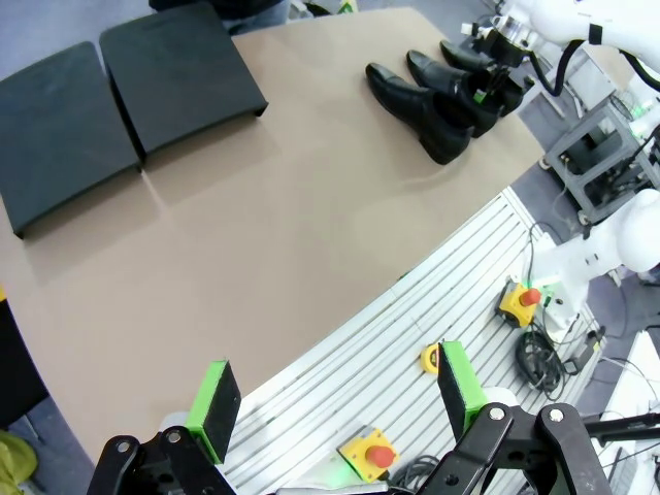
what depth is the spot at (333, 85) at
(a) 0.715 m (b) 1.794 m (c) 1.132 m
(a)
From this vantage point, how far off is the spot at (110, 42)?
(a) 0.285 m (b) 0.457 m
(b)
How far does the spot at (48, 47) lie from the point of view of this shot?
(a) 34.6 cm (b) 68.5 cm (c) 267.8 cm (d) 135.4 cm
(d)
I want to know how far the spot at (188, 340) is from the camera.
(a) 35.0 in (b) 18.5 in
(b)
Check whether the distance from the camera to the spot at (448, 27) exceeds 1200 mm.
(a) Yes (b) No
(a)
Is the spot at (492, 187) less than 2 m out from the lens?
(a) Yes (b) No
(a)
